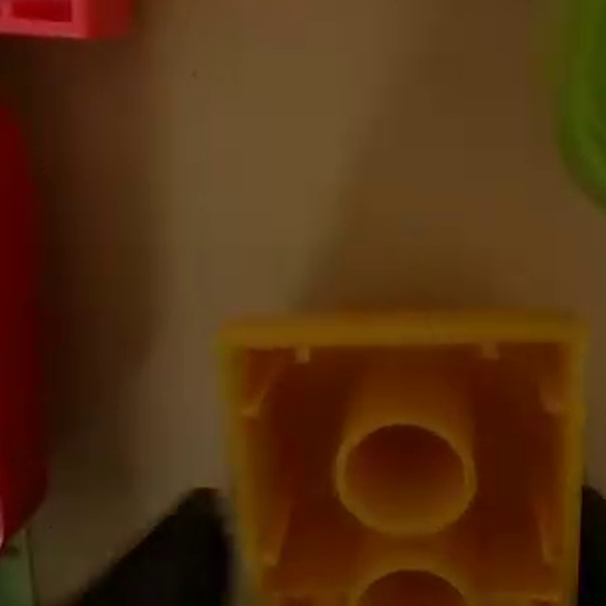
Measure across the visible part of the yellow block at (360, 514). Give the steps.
Actual size: about 3.4 cm
Opposite edges: (232, 514), (579, 514)
Apparent size = 579 - 232 = 347 px
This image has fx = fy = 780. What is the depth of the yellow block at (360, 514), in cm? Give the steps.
Distance from the camera = focal length * actual size / apparent size = 780 * 3.4 / 347 = 7.6 cm
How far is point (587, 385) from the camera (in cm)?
9.4
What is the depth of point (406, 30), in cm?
8.4
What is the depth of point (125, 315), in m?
0.097
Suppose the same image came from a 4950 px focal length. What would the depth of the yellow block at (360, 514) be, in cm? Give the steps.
Distance from the camera = focal length * actual size / apparent size = 4950 * 3.4 / 347 = 48.5 cm
